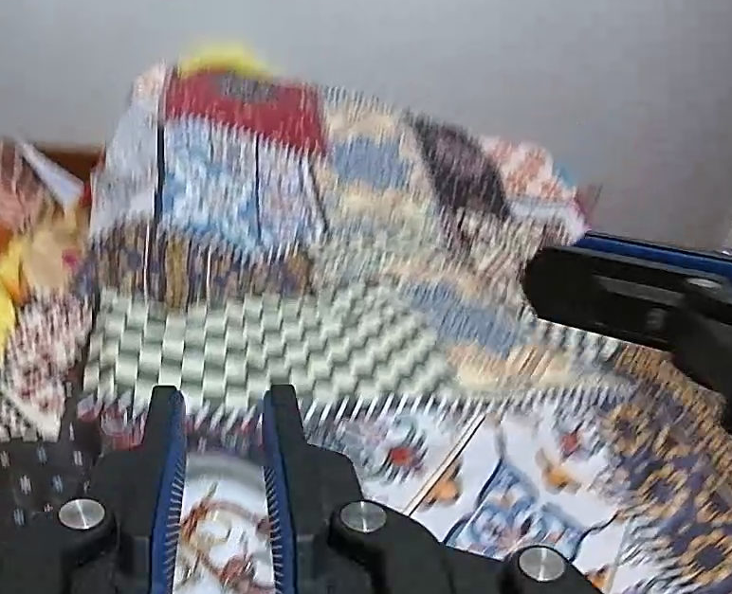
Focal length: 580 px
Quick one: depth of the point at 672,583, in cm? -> 30.7 centimetres
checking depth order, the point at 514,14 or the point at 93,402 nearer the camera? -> the point at 93,402
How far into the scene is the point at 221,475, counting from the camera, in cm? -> 29.7 centimetres
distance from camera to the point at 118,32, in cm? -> 133.3 centimetres
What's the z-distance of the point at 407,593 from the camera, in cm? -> 6.8 centimetres
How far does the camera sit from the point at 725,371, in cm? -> 9.2 centimetres
